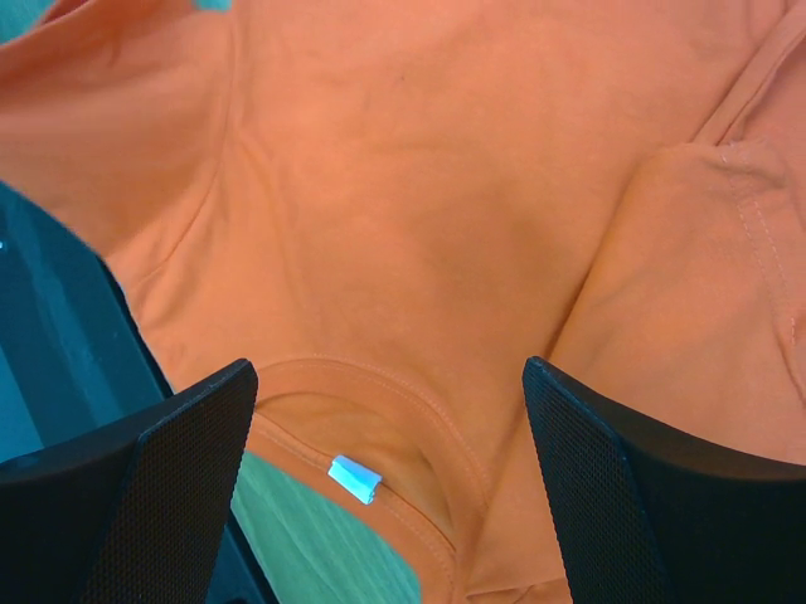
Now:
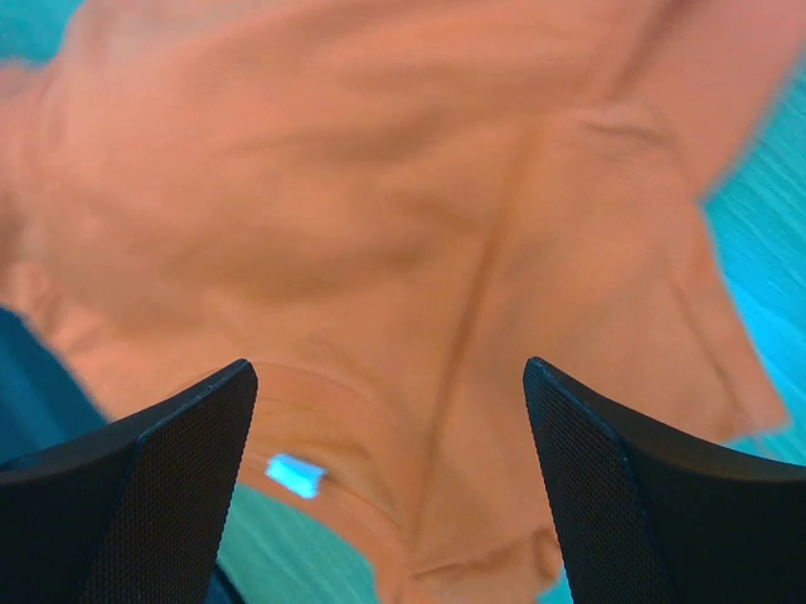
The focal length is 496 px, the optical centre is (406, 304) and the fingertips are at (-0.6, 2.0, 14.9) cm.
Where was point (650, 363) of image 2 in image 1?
[739, 413]
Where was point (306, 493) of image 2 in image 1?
[364, 498]
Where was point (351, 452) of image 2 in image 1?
[413, 461]
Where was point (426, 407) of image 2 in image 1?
[495, 424]
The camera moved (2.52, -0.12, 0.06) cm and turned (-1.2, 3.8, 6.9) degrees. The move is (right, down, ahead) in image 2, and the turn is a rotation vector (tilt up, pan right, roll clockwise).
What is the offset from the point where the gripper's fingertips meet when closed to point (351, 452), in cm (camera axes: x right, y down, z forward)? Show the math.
Same point in image 1: (413, 461)
Lens distortion: small
Without the rotation = (413, 461) rotated by (1.2, -3.8, -6.9) degrees = (398, 450)
Parallax in x = 398 − 351 = 47 px
Pixels from centre = 398 − 406 = -8 px
Depth = (focal length × move right − pixels from centre × move ahead) ÷ parallax = (496 × 2.52 − (-8) × 0.06) ÷ 47 = (1249.92 − (-0.48)) ÷ 47 = 1250.4 ÷ 47 = 26.6 cm
Right of the camera = (x − centre x) × depth ÷ focal length = (351 − 406) × 26.6 ÷ 496 = -2.9 cm
Down from the camera = (y − centre y) × depth ÷ focal length = (452 − 304) × 26.6 ÷ 496 = 7.9 cm
Offset = (right, down, depth) − fingertips = (-2.9, 7.9, 26.6) − (-0.6, 2.0, 14.9) = (-2.3, 5.9, 11.7) cm
Between the fingers? no
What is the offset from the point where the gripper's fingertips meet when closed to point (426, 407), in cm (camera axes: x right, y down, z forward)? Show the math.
Same point in image 1: (495, 424)
Lens distortion: small
Without the rotation = (495, 424) rotated by (1.2, -3.8, -6.9) degrees = (474, 402)
Parallax in x = 474 − 426 = 48 px
Pixels from centre = 474 − 406 = 68 px
Depth = (focal length × move right − pixels from centre × move ahead) ÷ parallax = (496 × 2.52 − 68 × 0.06) ÷ 48 = (1249.92 − 4.08) ÷ 48 = 1245.84 ÷ 48 = 26.0 cm
Right of the camera = (x − centre x) × depth ÷ focal length = (426 − 406) × 26.0 ÷ 496 = 1.0 cm
Down from the camera = (y − centre y) × depth ÷ focal length = (407 − 304) × 26.0 ÷ 496 = 5.4 cm
Offset = (right, down, depth) − fingertips = (1.0, 5.4, 26.0) − (-0.6, 2.0, 14.9) = (1.6, 3.4, 11.1) cm
Between the fingers? no
